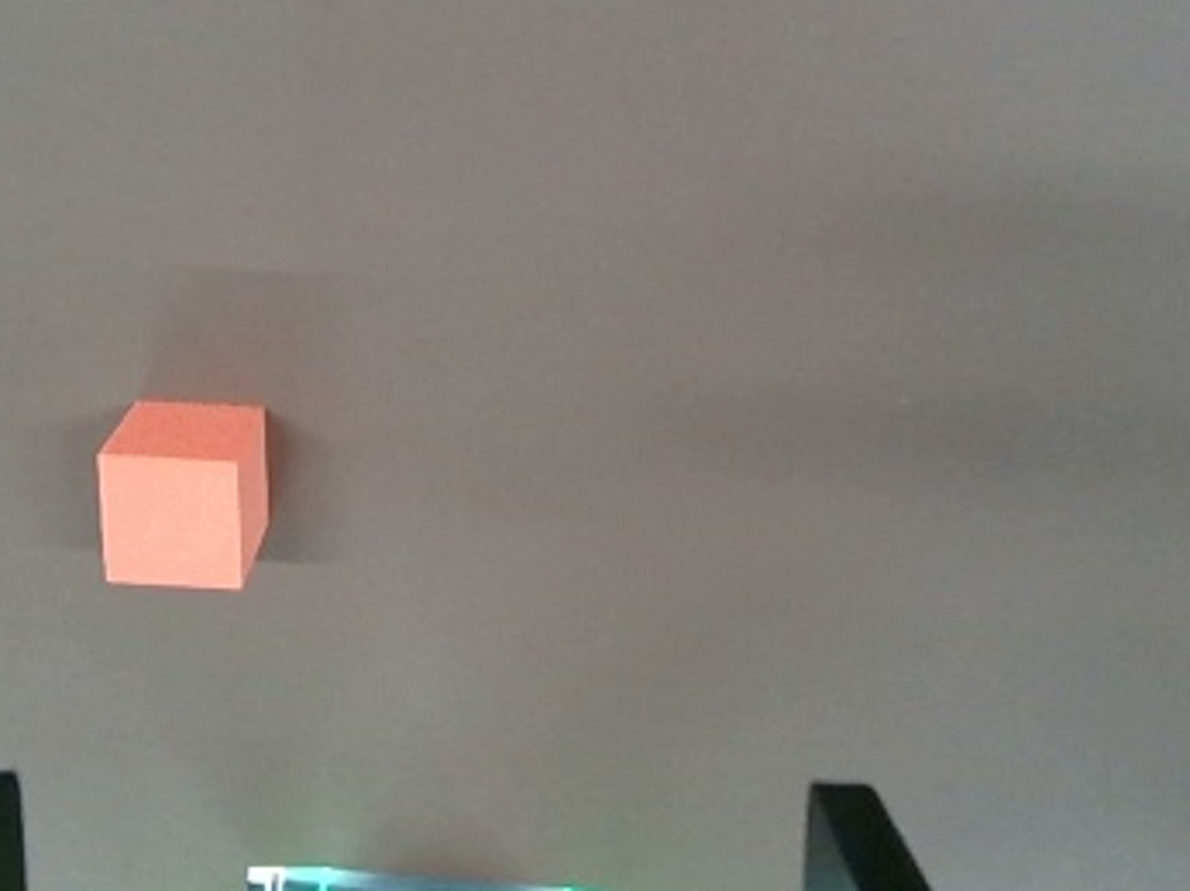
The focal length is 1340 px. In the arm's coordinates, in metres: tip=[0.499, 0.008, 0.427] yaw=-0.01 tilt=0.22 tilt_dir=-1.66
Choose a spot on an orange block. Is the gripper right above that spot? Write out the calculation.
Orange block: at (180, 497)
Spot straight below the gripper: (495, 128)
Gap right in the picture ≈ -0.136 m
Gap up in the picture ≈ -0.147 m
Picture right, in the arm's axes = (cos(yaw), sin(yaw)) = (cos(-0.01), sin(-0.01)) = (1.000, -0.010)
Picture up, in the arm's axes = (-sin(yaw), cos(yaw)) = (0.010, 1.000)
Move = gap right * picture right + gap up * picture up = -0.136 * (1.000, -0.010) + (-0.147) * (0.010, 1.000) = (-0.137, -0.146) m
Goal = tip + move = (0.499, 0.008) + (-0.137, -0.146) = (0.362, -0.138) m
Distance to move = sqrt((-0.137)^2 + (-0.146)^2) = 0.200 m
Lined up (within 0.02 m)? 0.200 >= 0.02, so no
